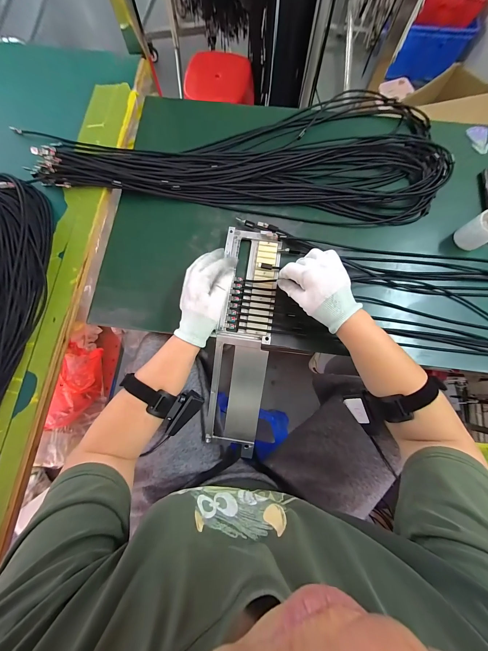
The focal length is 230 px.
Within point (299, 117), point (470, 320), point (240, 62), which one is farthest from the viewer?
point (240, 62)

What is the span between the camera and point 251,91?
0.961 m

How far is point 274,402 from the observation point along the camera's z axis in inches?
44.87

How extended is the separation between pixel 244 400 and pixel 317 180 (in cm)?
43.4

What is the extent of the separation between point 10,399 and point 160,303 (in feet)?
0.880

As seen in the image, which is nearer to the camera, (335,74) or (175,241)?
(175,241)

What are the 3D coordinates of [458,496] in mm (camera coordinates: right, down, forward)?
(209, 167, 227)

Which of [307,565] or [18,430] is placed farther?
[18,430]

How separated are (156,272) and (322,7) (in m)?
0.744

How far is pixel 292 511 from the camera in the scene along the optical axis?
0.276 m

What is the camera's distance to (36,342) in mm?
382

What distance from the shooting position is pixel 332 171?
45.0 cm

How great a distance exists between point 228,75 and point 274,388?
134.9 cm

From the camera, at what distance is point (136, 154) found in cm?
44.9

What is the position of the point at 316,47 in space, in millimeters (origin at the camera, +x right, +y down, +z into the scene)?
(189, -727, 611)

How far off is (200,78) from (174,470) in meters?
1.359

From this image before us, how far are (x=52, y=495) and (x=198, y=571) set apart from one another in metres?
0.177

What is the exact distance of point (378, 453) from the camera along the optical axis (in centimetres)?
36.5

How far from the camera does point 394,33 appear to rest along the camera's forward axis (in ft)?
2.207

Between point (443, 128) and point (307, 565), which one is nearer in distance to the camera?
point (307, 565)

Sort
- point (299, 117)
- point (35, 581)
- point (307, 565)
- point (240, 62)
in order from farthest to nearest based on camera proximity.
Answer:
1. point (240, 62)
2. point (299, 117)
3. point (307, 565)
4. point (35, 581)

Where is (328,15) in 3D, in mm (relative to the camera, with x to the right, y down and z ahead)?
(204, -745, 562)

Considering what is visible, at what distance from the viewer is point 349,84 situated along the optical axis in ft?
3.630
